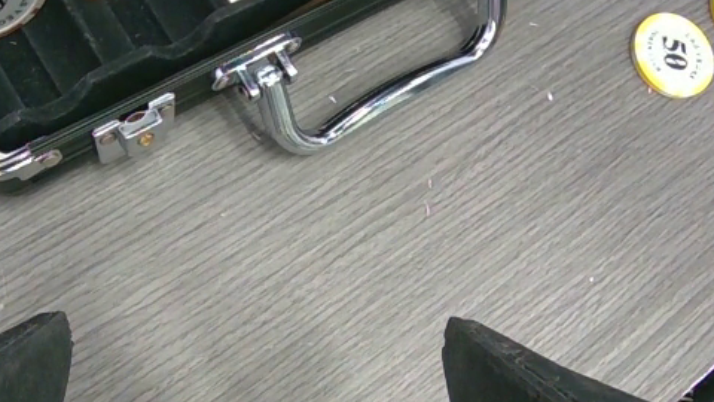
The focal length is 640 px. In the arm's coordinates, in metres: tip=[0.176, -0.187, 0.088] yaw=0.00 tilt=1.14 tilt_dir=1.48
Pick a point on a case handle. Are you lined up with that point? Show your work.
Case handle: pixel (259, 72)
Where the gripper would land if lowered vertically: (217, 362)
Offset right in the image ≈ 0.008 m
Offset up in the image ≈ 0.091 m
Image right, in the arm's axes = (cos(yaw), sin(yaw)) = (cos(0.00), sin(0.00)) = (1.000, 0.000)
Image up, in the arm's axes = (-sin(yaw), cos(yaw)) = (0.000, 1.000)
Move = offset right × image right + offset up × image up = 0.008 × (1.000, 0.000) + 0.091 × (0.000, 1.000) = (0.008, 0.091) m
Target = tip + move = (0.176, -0.187) + (0.008, 0.091) = (0.184, -0.096) m
Length of the move = √(0.008² + 0.091²) = 0.091 m
Lined up (within 0.02 m)? 0.091 ≥ 0.02, so no
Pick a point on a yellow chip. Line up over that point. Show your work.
Yellow chip: pixel (671, 49)
Where the gripper would land if lowered vertically: (217, 362)
Offset right in the image ≈ 0.198 m
Offset up in the image ≈ 0.137 m
Image right, in the arm's axes = (cos(yaw), sin(yaw)) = (cos(0.00), sin(0.00)) = (1.000, 0.000)
Image up, in the arm's axes = (-sin(yaw), cos(yaw)) = (0.000, 1.000)
Move = offset right × image right + offset up × image up = 0.198 × (1.000, 0.000) + 0.137 × (0.000, 1.000) = (0.198, 0.137) m
Target = tip + move = (0.176, -0.187) + (0.198, 0.137) = (0.374, -0.050) m
Length of the move = √(0.198² + 0.137²) = 0.241 m
Lined up before moving (within 0.02 m)? 0.241 ≥ 0.02, so no
